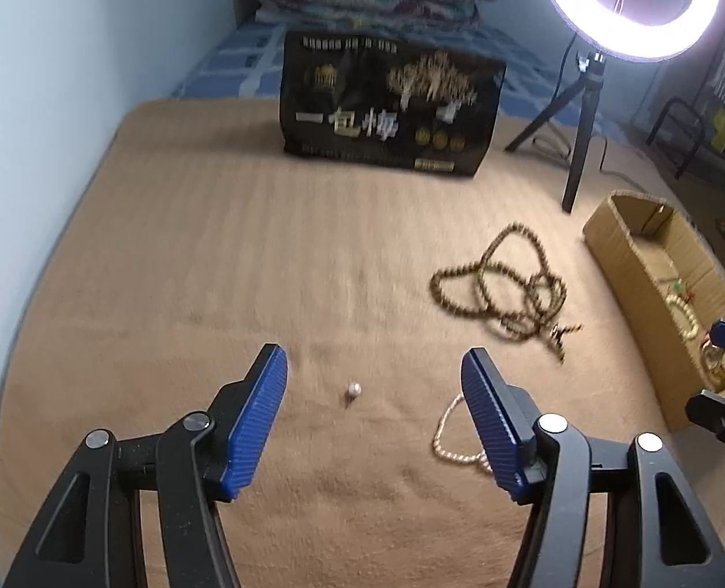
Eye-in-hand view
relative depth pixel column 264, row 225 wrt pixel column 145, row 381 = 9.8 centimetres
direct distance the black printed bag located at column 390, row 106–pixel column 352, row 359 = 26.2 centimetres
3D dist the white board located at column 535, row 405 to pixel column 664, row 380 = not in the image
depth of the tripod = 33.4 centimetres
